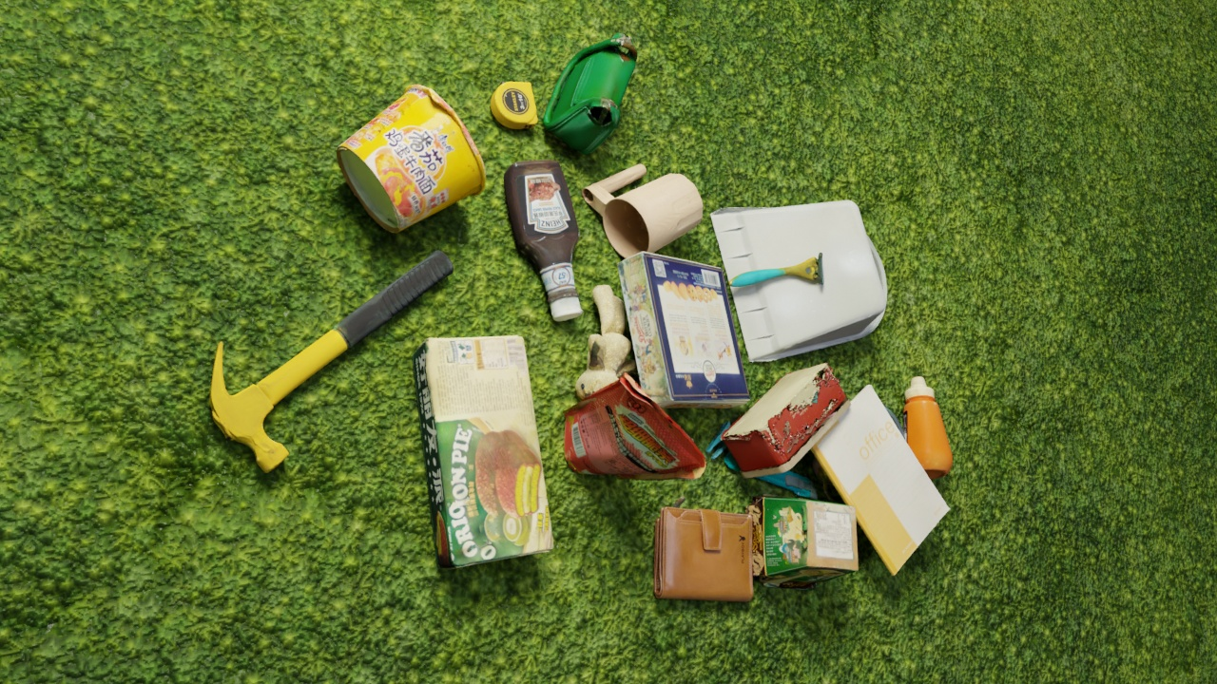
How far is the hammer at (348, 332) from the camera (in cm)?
91.5
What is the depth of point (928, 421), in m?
1.222
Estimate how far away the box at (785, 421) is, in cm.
111.1
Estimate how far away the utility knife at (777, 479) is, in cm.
113.6
